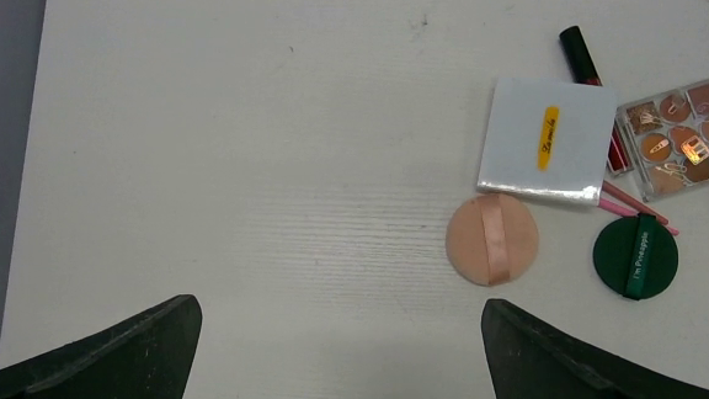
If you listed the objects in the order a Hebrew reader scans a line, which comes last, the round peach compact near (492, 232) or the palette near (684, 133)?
The round peach compact
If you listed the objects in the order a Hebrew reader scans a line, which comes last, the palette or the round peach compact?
The round peach compact
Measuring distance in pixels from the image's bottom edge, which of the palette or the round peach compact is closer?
The round peach compact
